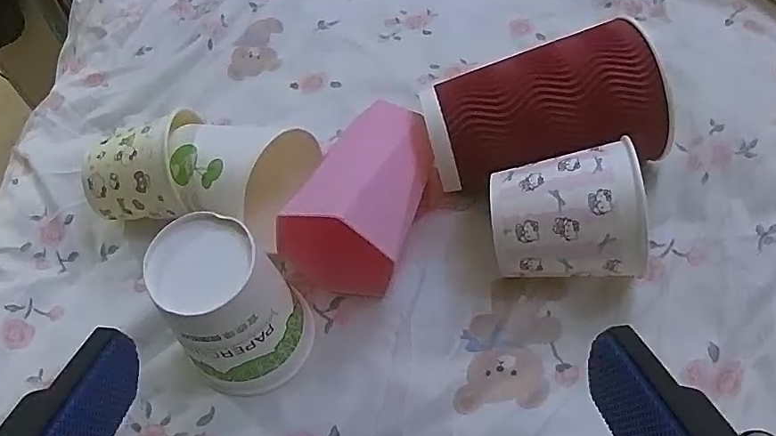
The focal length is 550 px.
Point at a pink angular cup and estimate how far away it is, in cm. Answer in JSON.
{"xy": [353, 195], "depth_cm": 25.6}
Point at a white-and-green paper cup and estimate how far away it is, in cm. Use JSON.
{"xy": [228, 310], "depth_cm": 21.4}
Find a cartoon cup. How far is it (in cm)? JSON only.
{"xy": [121, 177], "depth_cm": 30.2}
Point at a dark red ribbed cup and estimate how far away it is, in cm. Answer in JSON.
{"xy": [550, 101], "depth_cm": 26.3}
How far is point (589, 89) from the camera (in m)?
0.26
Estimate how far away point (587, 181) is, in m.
0.23
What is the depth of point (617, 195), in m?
0.22
